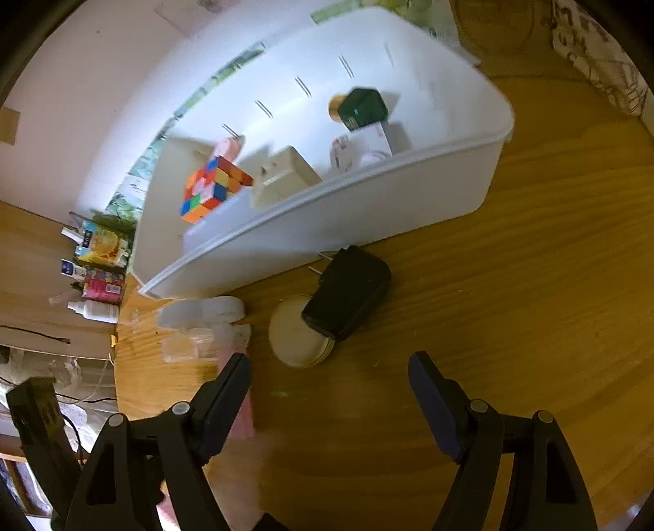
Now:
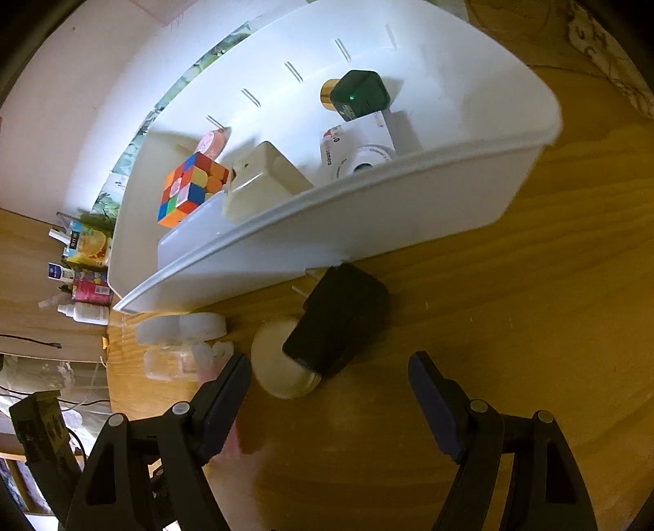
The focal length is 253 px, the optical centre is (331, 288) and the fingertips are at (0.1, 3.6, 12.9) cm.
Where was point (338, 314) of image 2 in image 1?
[348, 286]
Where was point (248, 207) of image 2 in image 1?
[274, 199]
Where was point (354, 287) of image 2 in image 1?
[361, 264]
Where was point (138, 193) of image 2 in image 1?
[161, 191]
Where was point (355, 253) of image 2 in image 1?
[361, 237]
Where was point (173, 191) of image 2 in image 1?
[196, 190]
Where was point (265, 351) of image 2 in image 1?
[281, 327]
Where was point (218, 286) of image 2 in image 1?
[239, 270]
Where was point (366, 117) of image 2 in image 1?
[368, 127]
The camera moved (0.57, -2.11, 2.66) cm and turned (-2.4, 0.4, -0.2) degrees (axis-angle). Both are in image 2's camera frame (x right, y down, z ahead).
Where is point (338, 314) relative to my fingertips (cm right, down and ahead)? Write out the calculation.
In image 1: (348, 286)
Lens distortion: small
Corrected for the turn = (348, 286) rotated by (2.4, -0.4, 0.2) degrees = (346, 275)
Shift in y = 275 - 314 = -39 px
Pixels from centre = 275 - 288 = -13 px
Depth = (focal length × move down - pixels from centre × move ahead) / shift = (253 × (-2.11) - (-13) × 2.66) / (-39) = (-533.83 - (-34.58)) / (-39) = -499.25 / (-39) = 12.8 cm
Right of the camera = (x - centre x) × depth / focal length = (338 - 331) × 12.8 / 253 = 0.4 cm
Down from the camera = (y - centre y) × depth / focal length = (314 - 288) × 12.8 / 253 = 1.3 cm
Offset = (right, down, depth) - fingertips = (0.4, 1.3, 12.8) - (0.1, 3.6, 12.9) = (0.3, -2.3, -0.1) cm
Between the fingers? no
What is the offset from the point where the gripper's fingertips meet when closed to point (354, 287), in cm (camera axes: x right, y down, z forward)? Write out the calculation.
In image 1: (361, 264)
Lens distortion: small
Corrected for the turn = (361, 264) rotated by (2.4, -0.4, 0.2) degrees = (359, 253)
Shift in y = 253 - 287 = -34 px
Pixels from centre = 253 - 288 = -35 px
Depth = (focal length × move down - pixels from centre × move ahead) / shift = (253 × (-2.11) - (-35) × 2.66) / (-34) = (-533.83 - (-93.1)) / (-34) = -440.73 / (-34) = 13.0 cm
Right of the camera = (x - centre x) × depth / focal length = (354 - 331) × 13.0 / 253 = 1.2 cm
Down from the camera = (y - centre y) × depth / focal length = (287 - 288) × 13.0 / 253 = -0.1 cm
Offset = (right, down, depth) - fingertips = (1.2, -0.1, 13.0) - (0.1, 3.6, 12.9) = (1.1, -3.7, 0.1) cm
Between the fingers? no
